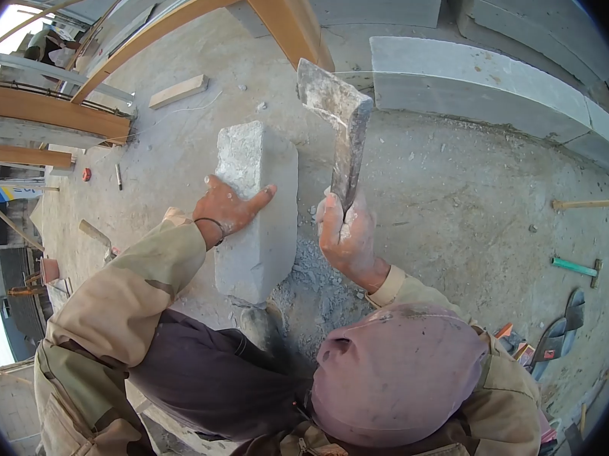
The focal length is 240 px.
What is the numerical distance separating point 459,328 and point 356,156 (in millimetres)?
182

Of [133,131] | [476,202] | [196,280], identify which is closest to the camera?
[476,202]

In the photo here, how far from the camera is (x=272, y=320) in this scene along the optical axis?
23.65 inches

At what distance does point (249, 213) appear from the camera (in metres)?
0.359

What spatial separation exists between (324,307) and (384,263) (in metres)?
0.279

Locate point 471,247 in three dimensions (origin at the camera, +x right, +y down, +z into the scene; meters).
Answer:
(0.405, 0.048, 0.463)

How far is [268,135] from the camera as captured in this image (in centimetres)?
39.8

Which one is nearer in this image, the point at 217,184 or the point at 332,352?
the point at 332,352

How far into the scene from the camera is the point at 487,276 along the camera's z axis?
45.2 centimetres

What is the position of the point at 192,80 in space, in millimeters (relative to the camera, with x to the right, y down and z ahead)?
(-388, -518, 630)

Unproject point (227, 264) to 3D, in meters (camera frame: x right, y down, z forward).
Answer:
(-0.140, 0.068, 0.412)

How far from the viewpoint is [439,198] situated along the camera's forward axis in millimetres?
483

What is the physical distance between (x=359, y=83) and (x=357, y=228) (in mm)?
456

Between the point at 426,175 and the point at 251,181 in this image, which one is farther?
the point at 426,175

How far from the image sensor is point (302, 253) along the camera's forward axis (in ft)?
1.890

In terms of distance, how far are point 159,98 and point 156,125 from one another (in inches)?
4.34

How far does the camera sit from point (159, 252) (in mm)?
243

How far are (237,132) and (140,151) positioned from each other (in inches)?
26.87

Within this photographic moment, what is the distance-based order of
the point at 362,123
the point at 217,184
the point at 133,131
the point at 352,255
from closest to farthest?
the point at 362,123, the point at 352,255, the point at 217,184, the point at 133,131

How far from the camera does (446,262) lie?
48.3 cm

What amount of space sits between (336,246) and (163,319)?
0.257m

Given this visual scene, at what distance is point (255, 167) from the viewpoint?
385mm
